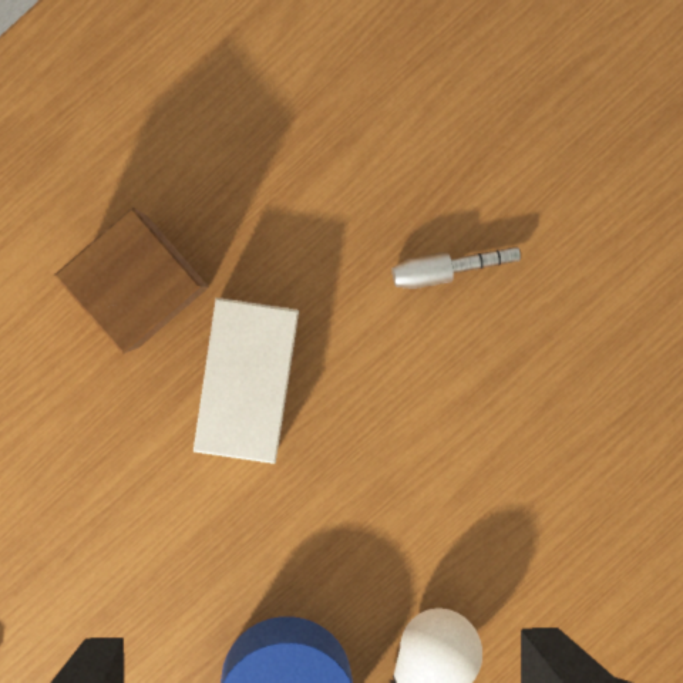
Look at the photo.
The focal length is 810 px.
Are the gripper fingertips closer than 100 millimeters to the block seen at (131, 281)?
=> Nope.
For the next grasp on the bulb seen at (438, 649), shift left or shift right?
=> I'd say right.
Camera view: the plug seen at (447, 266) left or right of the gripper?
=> Looks like right.
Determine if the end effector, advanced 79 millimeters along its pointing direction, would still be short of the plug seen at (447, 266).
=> Yep.
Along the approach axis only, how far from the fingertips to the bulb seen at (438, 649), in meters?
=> I'd say 0.151 meters.
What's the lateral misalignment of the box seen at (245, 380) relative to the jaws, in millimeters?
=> 21 millimeters left to line up with the box seen at (245, 380).
